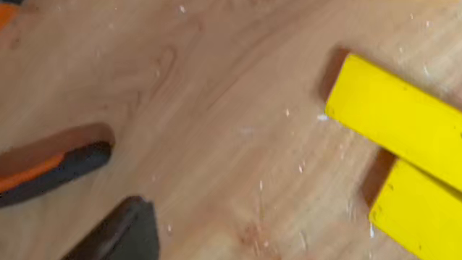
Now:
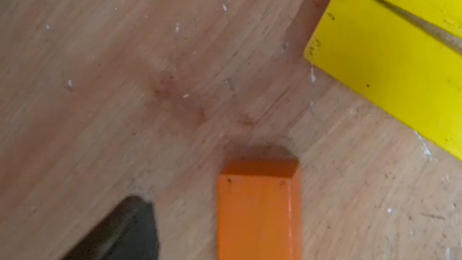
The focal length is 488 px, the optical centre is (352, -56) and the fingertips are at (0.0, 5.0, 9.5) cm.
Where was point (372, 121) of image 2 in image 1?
out of view
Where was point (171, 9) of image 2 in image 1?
[256, 169]
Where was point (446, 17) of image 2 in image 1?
out of view
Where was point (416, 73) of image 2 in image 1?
[458, 238]
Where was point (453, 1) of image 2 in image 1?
out of view
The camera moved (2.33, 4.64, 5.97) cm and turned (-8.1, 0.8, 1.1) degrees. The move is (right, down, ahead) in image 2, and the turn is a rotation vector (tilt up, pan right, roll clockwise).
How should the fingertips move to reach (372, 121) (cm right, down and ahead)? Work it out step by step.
Match in image 1: out of view, so can't triangulate
Estimated depth: about 18.6 cm
Right of the camera: about 0.8 cm
Down from the camera: about 6.3 cm
From the fingertips = (right, down, depth) - fingertips = (0.8, 6.3, 18.6) - (0.0, 5.0, 9.5) = (0.8, 1.3, 9.1) cm
Between the fingers? no
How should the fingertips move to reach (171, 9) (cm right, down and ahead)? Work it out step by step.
Match in image 1: (256, 169)
Lens distortion: small
Without the rotation = (256, 169) rotated by (8.1, -0.8, -1.1) degrees = (258, 92)
Disparity in x = 258 - 171 = 87 px
Pixels from centre = 258 - 352 = -94 px
Depth = (focal length * move right - pixels from centre * move ahead) / disparity = (488 * 2.33 - (-94) * 5.97) / 87 = (1137.04 - (-561.18)) / 87 = 1698.22 / 87 = 19.5 cm
Right of the camera: about -7.3 cm
Down from the camera: about 2.4 cm
From the fingertips = (right, down, depth) - fingertips = (-7.3, 2.4, 19.5) - (0.0, 5.0, 9.5) = (-7.3, -2.6, 10.0) cm
Between the fingers? no
